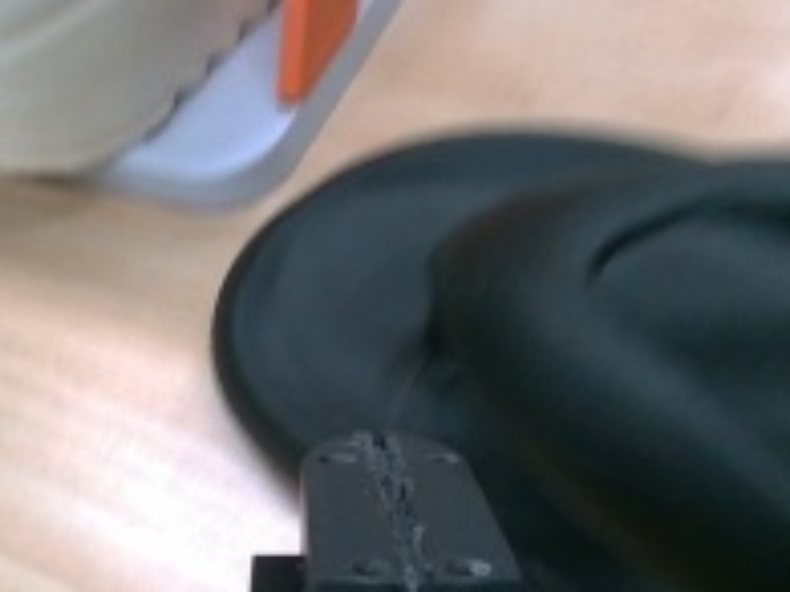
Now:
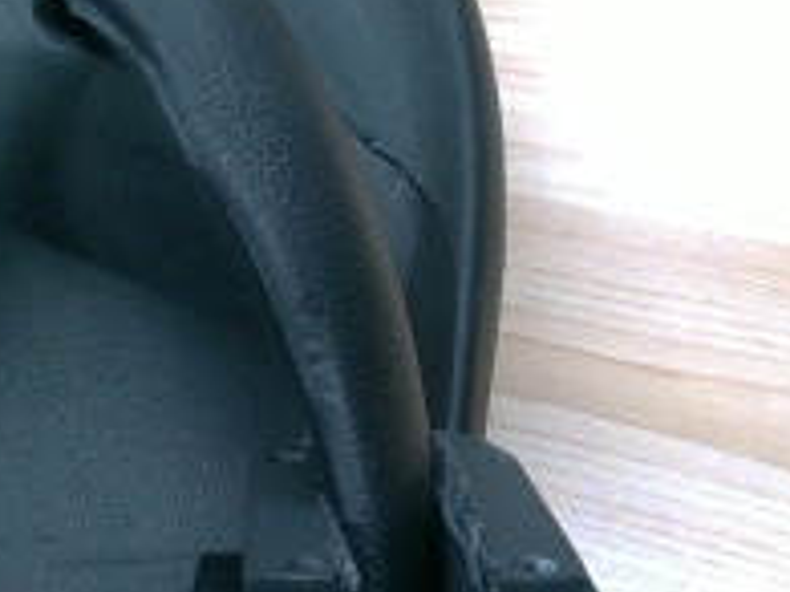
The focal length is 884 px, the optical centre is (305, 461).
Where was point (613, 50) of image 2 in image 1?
out of view
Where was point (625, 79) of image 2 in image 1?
out of view
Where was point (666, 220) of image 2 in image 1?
out of view
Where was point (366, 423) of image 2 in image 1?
moved
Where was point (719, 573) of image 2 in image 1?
out of view
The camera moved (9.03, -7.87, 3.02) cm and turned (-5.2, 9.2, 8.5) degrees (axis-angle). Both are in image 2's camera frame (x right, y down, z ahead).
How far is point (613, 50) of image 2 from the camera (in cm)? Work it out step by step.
Same point in image 1: out of view, so can't triangulate
Depth: about 20.1 cm
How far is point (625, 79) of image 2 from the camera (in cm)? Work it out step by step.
Same point in image 1: out of view, so can't triangulate
Depth: about 19.8 cm
